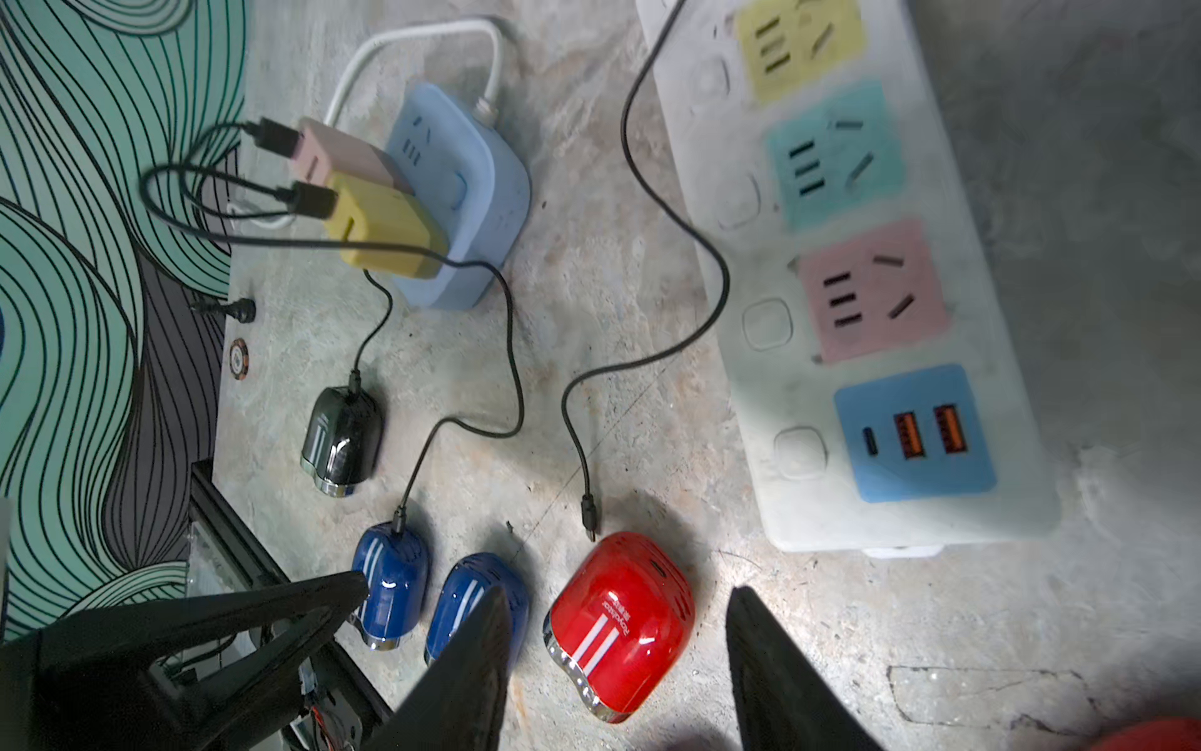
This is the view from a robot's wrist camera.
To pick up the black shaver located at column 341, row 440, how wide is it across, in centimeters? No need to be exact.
5 cm
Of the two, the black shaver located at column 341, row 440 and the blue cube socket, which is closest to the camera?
the blue cube socket
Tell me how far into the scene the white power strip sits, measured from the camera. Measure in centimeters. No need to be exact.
13 cm
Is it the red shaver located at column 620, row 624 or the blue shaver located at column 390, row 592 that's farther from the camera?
the blue shaver
